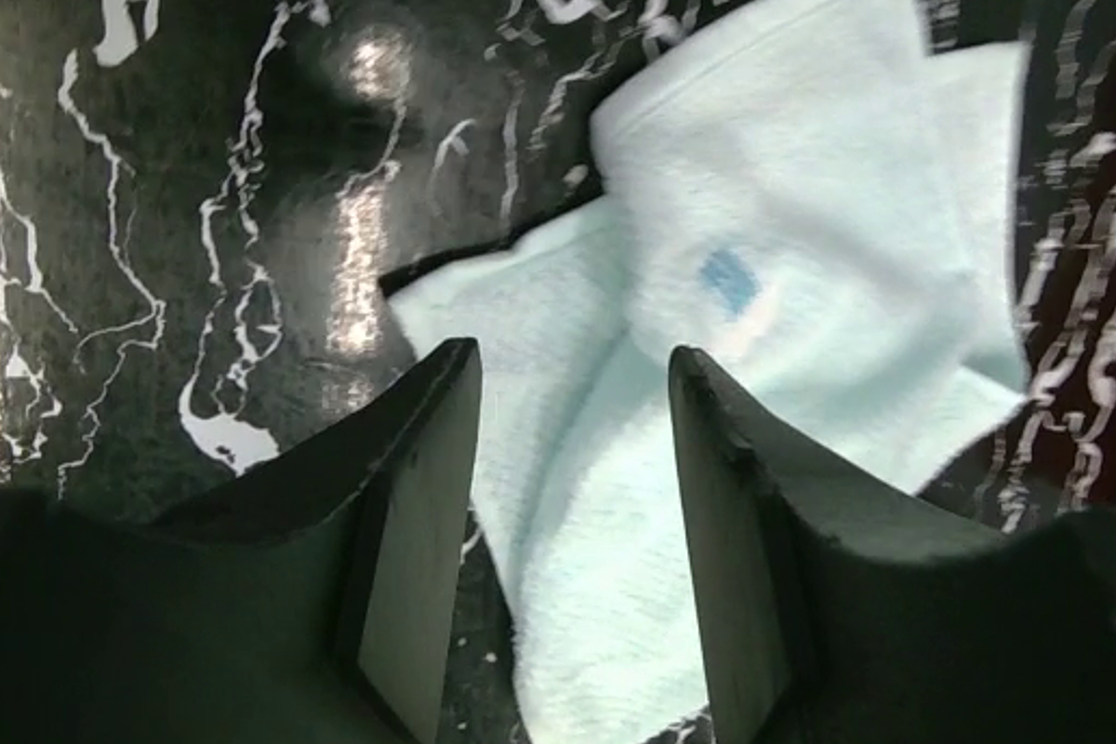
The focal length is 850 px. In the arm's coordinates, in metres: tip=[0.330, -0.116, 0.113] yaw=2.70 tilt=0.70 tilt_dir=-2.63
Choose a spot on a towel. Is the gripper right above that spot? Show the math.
Towel: pixel (801, 219)
Going straight down, the gripper lands at: (421, 227)
Gap right in the picture ≈ 0.120 m
Gap up in the picture ≈ -0.005 m
Picture right, in the arm's axes = (cos(yaw), sin(yaw)) = (cos(2.70), sin(2.70)) = (-0.904, 0.427)
Picture up, in the arm's axes = (-sin(yaw), cos(yaw)) = (-0.427, -0.904)
Move = gap right × picture right + gap up × picture up = 0.120 × (-0.904, 0.427) + (-0.005) × (-0.427, -0.904) = (-0.106, 0.056) m
Goal = tip + move = (0.330, -0.116) + (-0.106, 0.056) = (0.224, -0.060) m
Distance to move = √((-0.106)² + 0.056²) = 0.120 m
Lined up (within 0.02 m)? 0.120 ≥ 0.02, so no
